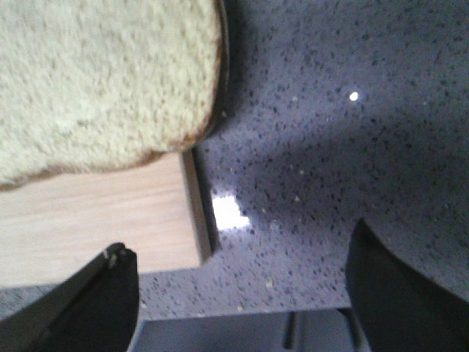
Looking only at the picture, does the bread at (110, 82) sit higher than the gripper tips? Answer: yes
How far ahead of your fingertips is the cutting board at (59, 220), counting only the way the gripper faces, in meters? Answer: 0.086 meters
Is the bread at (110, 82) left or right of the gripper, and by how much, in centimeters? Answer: 6.1 centimeters to the left
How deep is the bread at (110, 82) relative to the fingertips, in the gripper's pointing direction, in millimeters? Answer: 77 millimeters
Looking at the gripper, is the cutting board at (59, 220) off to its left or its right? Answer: left
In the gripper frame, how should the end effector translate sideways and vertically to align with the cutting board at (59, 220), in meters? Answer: 0.102 meters to the left, 0.030 meters down
